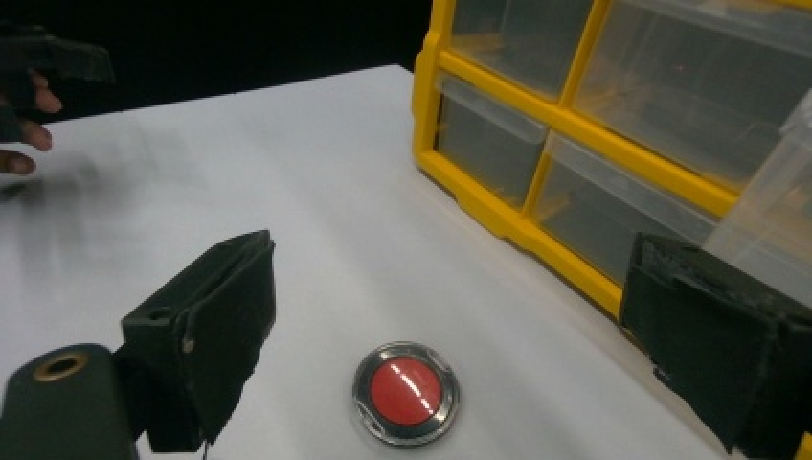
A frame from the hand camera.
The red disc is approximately 4.0 centimetres in width.
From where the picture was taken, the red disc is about 23.9 centimetres away.
